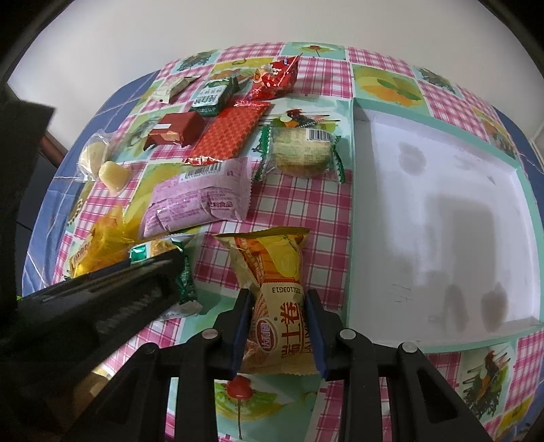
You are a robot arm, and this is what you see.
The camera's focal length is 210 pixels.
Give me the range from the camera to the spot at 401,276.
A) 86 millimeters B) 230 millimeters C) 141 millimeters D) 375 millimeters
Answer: C
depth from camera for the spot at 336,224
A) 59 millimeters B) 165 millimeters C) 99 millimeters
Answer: B
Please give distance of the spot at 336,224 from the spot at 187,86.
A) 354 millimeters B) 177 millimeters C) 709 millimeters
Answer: A
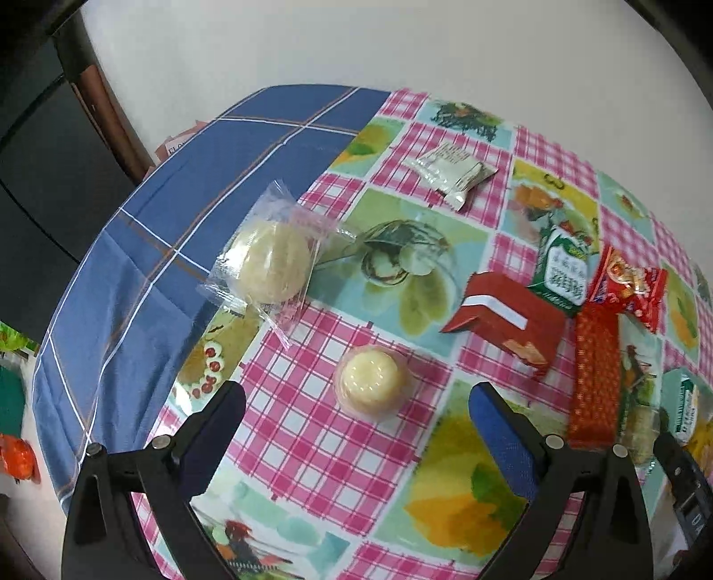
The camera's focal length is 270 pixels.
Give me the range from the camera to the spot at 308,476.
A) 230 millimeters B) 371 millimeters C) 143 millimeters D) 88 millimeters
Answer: C
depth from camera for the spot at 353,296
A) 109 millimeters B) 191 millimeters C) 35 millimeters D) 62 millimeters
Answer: B
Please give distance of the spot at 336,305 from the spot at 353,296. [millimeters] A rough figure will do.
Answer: 13 millimeters
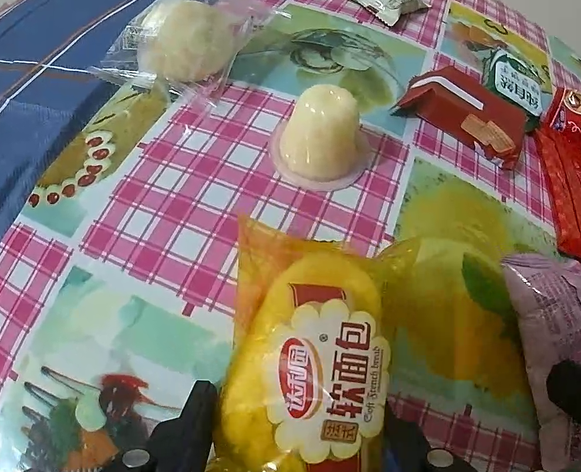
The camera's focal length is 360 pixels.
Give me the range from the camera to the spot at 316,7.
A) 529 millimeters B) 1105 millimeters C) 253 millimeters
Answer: C
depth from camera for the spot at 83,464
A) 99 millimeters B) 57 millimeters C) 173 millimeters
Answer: A
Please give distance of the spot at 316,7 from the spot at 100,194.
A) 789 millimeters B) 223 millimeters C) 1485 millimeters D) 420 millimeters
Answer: B
